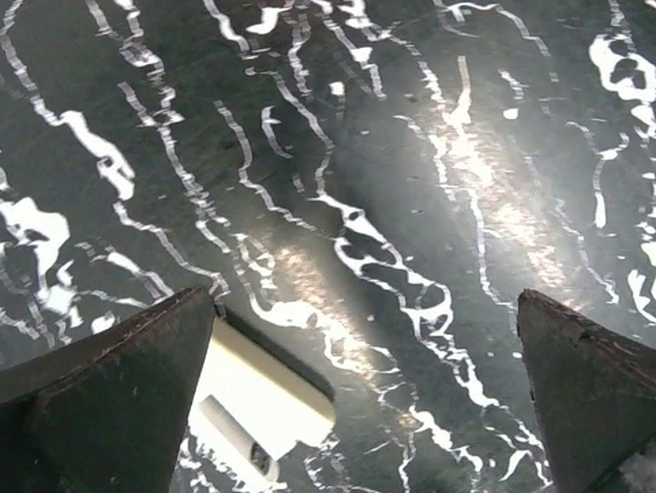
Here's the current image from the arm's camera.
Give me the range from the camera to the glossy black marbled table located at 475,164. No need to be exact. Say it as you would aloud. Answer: twenty-seven centimetres
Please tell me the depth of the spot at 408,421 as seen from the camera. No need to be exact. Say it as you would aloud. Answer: thirty centimetres
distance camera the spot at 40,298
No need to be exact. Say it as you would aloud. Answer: thirty centimetres
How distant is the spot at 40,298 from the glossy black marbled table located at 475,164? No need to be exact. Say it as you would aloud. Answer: twenty-four centimetres
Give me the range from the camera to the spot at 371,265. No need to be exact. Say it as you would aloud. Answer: twenty-nine centimetres
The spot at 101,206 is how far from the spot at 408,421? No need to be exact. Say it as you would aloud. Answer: twenty centimetres
